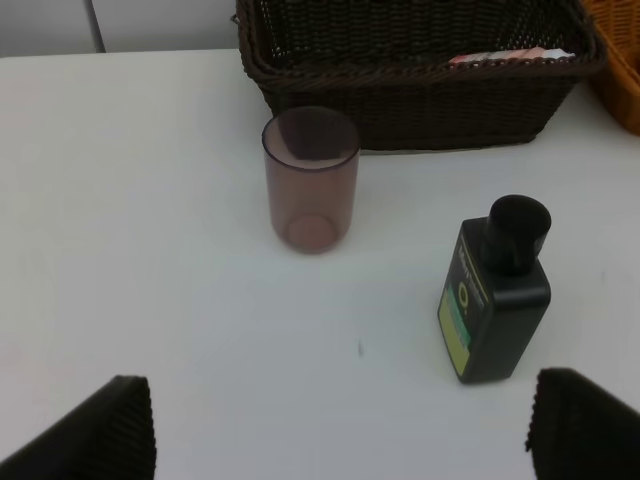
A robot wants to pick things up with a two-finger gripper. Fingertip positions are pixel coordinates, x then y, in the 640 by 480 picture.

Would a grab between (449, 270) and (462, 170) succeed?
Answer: No

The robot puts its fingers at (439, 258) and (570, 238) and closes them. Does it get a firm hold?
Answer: Yes

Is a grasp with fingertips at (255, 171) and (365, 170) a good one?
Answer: Yes

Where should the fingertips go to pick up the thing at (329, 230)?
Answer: [[249, 169], [371, 173]]

